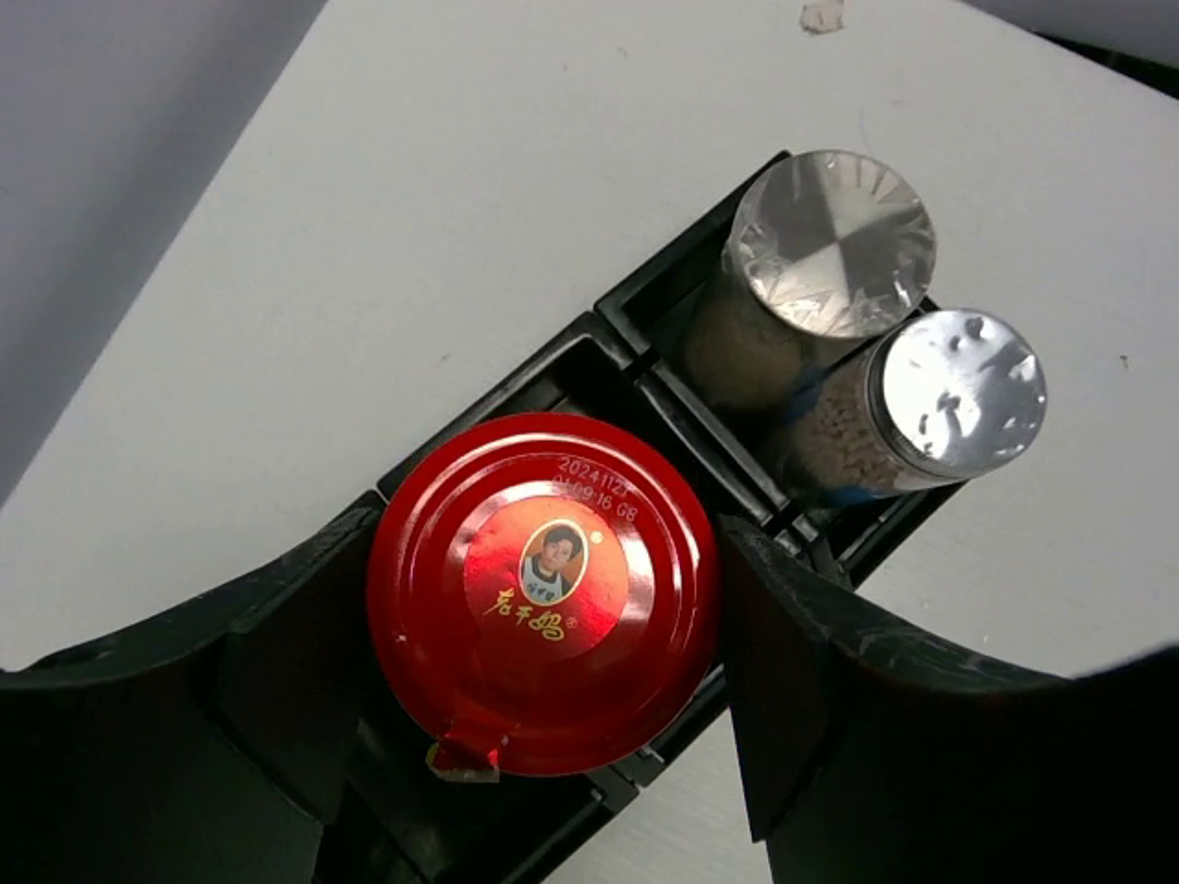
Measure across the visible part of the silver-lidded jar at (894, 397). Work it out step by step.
Real span ~ 5.2 cm
Edge pixels: (866, 350), (946, 483)
Span in pixels = sqrt((946 - 866)**2 + (483 - 350)**2) = 155 px
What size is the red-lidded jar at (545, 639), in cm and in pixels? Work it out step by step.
Real span ~ 5.9 cm
Edge pixels: (534, 415), (552, 774)
Span in pixels = sqrt((552 - 534)**2 + (774 - 415)**2) = 359 px
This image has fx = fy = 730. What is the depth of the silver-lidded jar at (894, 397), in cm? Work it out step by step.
Depth = focal length * real span / span in pixels = 730 * 5.2 / 155 = 24.5 cm
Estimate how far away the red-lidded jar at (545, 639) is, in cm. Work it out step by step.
Depth = focal length * real span / span in pixels = 730 * 5.9 / 359 = 12.0 cm
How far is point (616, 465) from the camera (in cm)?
12.4
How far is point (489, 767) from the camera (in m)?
0.113
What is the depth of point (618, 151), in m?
0.415
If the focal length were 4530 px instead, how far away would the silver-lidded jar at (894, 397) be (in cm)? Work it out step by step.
Depth = focal length * real span / span in pixels = 4530 * 5.2 / 155 = 152.0 cm
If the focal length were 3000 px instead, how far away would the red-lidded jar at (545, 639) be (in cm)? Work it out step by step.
Depth = focal length * real span / span in pixels = 3000 * 5.9 / 359 = 49.3 cm
